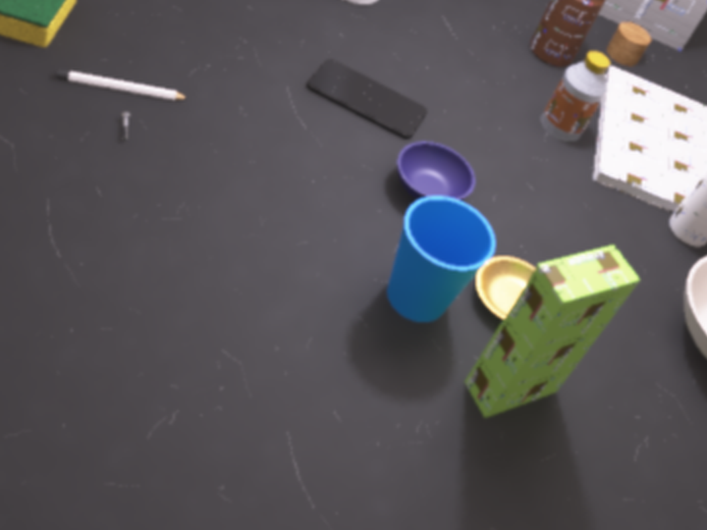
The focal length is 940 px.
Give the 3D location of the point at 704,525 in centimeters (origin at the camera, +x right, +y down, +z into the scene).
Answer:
(32.9, 24.4, 88.2)

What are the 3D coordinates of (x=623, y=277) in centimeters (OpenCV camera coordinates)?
(23.3, 1.2, 79.7)

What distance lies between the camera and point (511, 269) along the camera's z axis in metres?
1.01

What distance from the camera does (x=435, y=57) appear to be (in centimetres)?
123.5

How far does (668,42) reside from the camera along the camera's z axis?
1430 mm

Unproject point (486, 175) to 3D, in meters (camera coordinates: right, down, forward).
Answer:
(0.158, -0.106, 1.111)

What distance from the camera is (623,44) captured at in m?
1.34

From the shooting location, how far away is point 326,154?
41.76 inches

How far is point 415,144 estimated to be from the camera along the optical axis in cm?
106.5

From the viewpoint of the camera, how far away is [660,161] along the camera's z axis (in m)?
1.20

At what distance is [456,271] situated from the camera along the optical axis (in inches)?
34.09

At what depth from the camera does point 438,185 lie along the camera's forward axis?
1.07m
